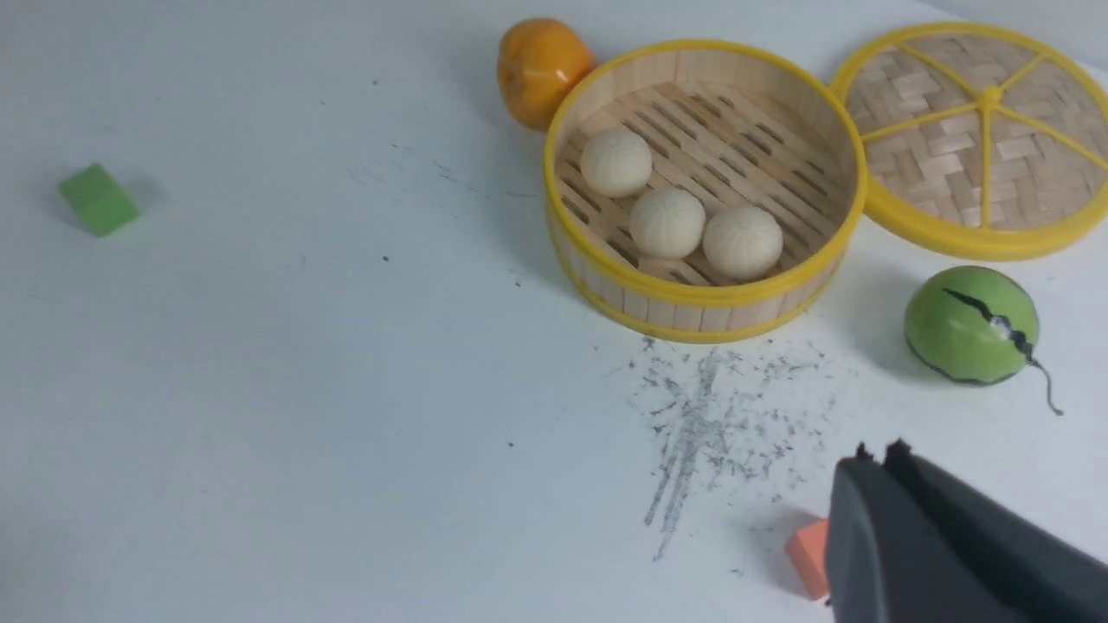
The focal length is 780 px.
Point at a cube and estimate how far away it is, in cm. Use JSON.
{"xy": [101, 204], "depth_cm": 61.4}
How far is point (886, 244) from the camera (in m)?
0.575
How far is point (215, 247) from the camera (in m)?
0.629
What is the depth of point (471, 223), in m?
0.619
